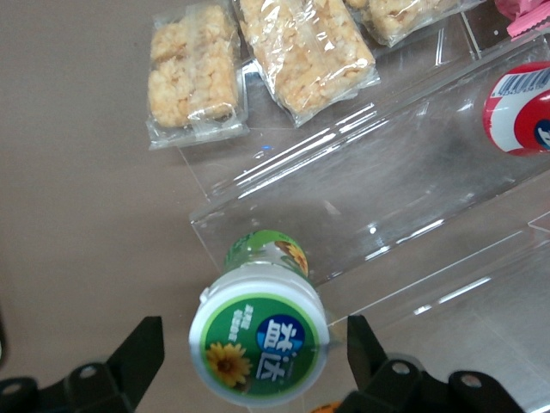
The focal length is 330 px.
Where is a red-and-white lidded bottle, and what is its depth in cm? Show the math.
Pixel: (520, 107)
Edges: (516, 67), (516, 154)
Apparent size = 154 - 67 = 87 px
Actual size: about 4.7 cm
Depth = focal length * actual size / apparent size = 330 * 4.7 / 87 = 17.8 cm
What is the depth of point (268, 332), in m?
0.125
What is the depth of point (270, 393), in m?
0.129
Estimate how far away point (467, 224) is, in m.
0.291
